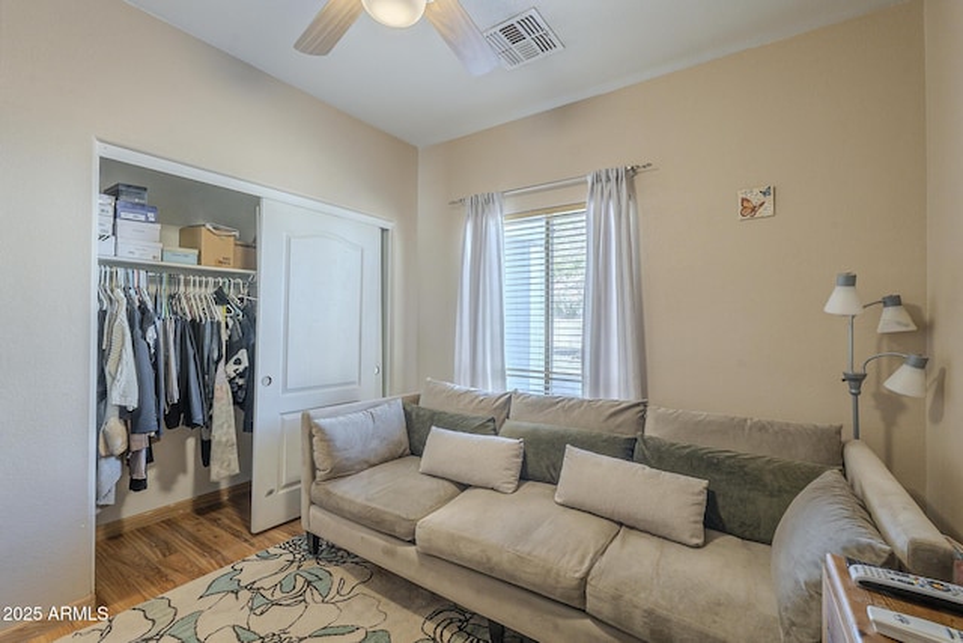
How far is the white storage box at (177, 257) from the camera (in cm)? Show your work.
Edge pixels: (161, 253), (198, 258)
Physical size ≈ 23.7 cm
Apparent size = √((198 - 161)² + (258 - 253)²) = 37 px
Focal length ≈ 410 px
Depth = focal length · physical size / apparent size = 410 · 23.7 / 37 = 262.6 cm
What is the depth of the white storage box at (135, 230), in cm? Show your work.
Edge pixels: (115, 229), (160, 233)
Physical size ≈ 27.4 cm
Apparent size = √((160 - 115)² + (233 - 229)²) = 45 px
Depth = focal length · physical size / apparent size = 410 · 27.4 / 45 = 249.6 cm
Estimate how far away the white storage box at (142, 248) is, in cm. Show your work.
Edge pixels: (116, 248), (161, 252)
Physical size ≈ 27.3 cm
Apparent size = √((161 - 116)² + (252 - 248)²) = 45 px
Depth = focal length · physical size / apparent size = 410 · 27.3 / 45 = 248.7 cm
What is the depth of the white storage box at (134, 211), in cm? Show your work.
Edge pixels: (115, 209), (157, 214)
Physical size ≈ 25.3 cm
Apparent size = √((157 - 115)² + (214 - 209)²) = 42 px
Depth = focal length · physical size / apparent size = 410 · 25.3 / 42 = 247.0 cm
